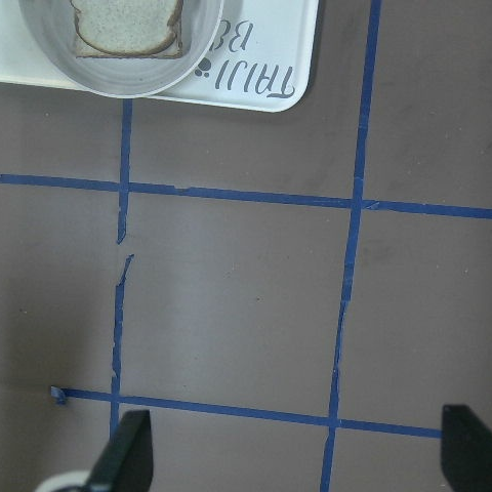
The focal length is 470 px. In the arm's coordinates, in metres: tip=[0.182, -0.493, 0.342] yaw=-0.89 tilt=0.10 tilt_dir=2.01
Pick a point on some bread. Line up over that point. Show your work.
Bread: pixel (114, 28)
Where the gripper would land: (302, 277)
Error right in the image ≈ -0.178 m
Error up in the image ≈ 0.251 m
Image right, in the arm's axes = (cos(yaw), sin(yaw)) = (cos(-0.89), sin(-0.89)) = (0.629, -0.777)
Image up, in the arm's axes = (-sin(yaw), cos(yaw)) = (0.777, 0.629)
Move = error right × image right + error up × image up = -0.178 × (0.629, -0.777) + 0.251 × (0.777, 0.629) = (0.083, 0.296) m
Goal = tip + move = (0.182, -0.493) + (0.083, 0.296) = (0.265, -0.197) m
Distance to move = √(0.083² + 0.296²) = 0.307 m
Lined up before moving (within 0.02 m)? 0.307 ≥ 0.02, so no
